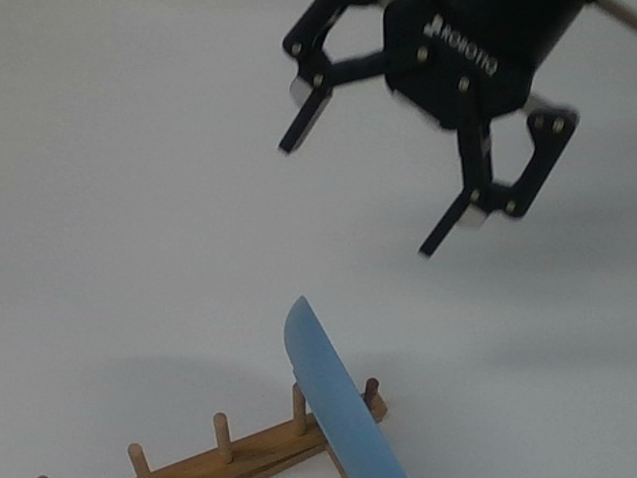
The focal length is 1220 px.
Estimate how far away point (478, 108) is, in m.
0.600
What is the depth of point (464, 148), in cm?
60.8
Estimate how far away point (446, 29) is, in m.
0.598
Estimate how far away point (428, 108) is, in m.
0.613
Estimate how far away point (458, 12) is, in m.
0.570
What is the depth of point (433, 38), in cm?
60.1
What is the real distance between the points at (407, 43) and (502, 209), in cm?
9.6
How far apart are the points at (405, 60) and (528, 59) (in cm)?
6.0
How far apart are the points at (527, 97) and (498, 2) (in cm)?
5.8
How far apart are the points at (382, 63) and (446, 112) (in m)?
0.040
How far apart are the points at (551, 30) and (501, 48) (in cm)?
2.6
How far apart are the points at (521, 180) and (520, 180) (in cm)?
0.1
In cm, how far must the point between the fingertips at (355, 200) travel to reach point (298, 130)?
4.8
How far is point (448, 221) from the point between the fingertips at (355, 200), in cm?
5.4
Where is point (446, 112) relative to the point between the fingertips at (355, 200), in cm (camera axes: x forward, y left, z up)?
-3.8, -4.6, 3.9
